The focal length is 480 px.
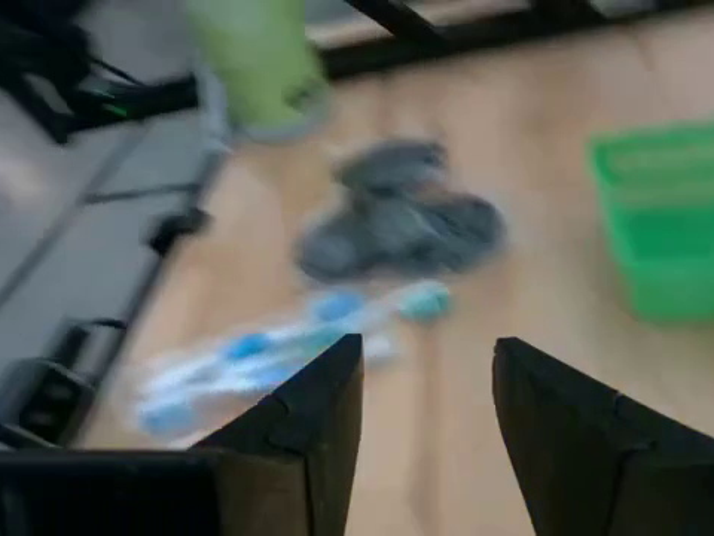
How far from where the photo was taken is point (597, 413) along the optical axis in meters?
0.067

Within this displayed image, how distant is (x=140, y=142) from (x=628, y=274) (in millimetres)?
580

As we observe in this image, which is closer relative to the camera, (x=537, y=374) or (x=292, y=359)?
(x=537, y=374)

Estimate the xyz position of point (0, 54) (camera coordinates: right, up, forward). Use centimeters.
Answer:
(-34.8, 20.9, 48.3)

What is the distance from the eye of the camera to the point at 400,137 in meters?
0.457

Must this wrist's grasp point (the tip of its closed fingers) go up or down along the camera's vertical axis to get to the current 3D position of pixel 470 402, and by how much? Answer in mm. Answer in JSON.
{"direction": "down", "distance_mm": 54}

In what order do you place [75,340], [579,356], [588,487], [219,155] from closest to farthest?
[588,487] < [579,356] < [75,340] < [219,155]

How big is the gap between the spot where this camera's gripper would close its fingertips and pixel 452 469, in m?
0.158

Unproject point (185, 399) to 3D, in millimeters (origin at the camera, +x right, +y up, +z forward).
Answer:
(-106, -82, 302)

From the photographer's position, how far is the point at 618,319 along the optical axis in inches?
10.52

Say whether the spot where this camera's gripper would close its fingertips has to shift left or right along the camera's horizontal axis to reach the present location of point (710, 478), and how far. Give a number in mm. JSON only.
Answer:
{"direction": "right", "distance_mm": 18}

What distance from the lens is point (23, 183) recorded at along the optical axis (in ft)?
8.381

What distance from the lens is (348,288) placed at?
33.0 centimetres

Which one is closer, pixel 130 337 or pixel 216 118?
pixel 130 337

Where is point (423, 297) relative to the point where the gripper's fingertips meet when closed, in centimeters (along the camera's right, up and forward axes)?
(2.7, 0.1, 19.9)

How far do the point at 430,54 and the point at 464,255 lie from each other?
0.315m

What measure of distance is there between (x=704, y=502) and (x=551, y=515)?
0.036 meters

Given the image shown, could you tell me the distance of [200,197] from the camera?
0.482m

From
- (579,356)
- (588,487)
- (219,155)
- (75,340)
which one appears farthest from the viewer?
(219,155)

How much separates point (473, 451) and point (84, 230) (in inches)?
87.70

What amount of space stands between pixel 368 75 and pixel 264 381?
0.403 metres

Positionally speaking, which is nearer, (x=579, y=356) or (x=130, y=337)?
(x=579, y=356)

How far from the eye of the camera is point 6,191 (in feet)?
8.338

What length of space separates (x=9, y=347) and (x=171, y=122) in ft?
4.757

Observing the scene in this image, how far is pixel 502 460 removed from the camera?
0.770 feet

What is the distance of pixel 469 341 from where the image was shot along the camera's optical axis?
28.6 centimetres

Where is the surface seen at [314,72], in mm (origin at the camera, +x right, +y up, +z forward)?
(-43, 201, 499)
